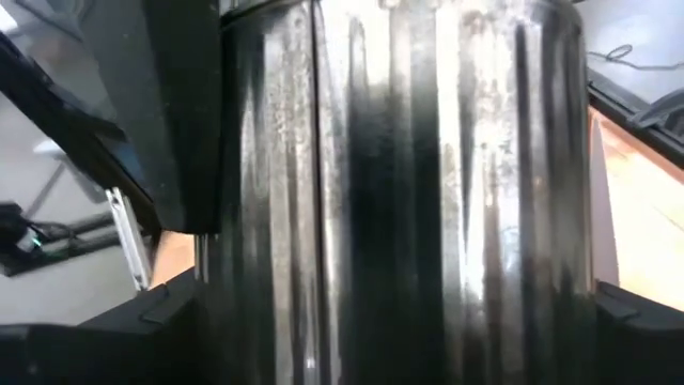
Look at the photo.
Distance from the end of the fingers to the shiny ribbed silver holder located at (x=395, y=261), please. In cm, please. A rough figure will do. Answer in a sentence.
The Euclidean distance from the gripper fingertips to the shiny ribbed silver holder located at (x=395, y=261) is 6 cm.
